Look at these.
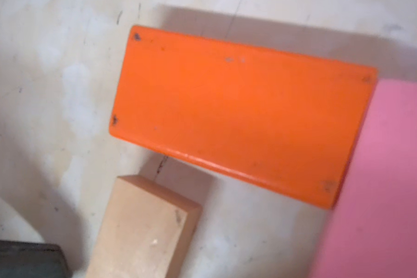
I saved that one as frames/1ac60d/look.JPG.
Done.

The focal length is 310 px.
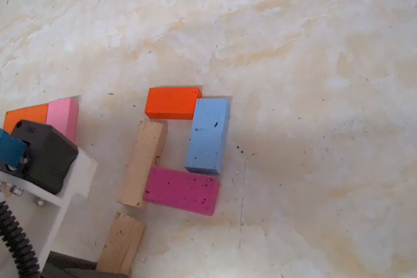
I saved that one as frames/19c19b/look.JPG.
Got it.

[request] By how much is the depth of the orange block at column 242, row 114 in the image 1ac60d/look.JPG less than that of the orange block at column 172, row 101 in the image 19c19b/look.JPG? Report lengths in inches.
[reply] 8.5 inches
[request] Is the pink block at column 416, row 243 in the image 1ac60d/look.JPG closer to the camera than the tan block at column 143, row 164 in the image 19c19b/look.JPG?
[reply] yes
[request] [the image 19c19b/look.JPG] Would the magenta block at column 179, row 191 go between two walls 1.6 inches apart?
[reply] yes
